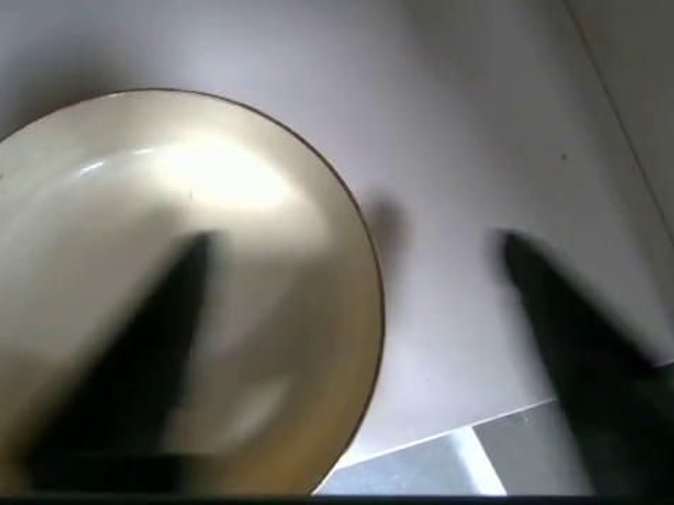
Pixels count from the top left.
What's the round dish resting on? a plain pale flat surface
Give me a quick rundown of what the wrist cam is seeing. A shallow, round, cream-colored dish with a dark rim sits on a plain pale surface, cut off by the left side of the frame. Two blurry dark gripper fingers reach in from the bottom, one in front of the dish and one to its right. The surface's edge shows at the lower right, with a greyish area beyond it.
From the viewpoint of this shot, is the point @ column 468, row 126 under 9 cm away? No.
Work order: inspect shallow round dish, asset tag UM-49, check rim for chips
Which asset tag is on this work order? UM-49
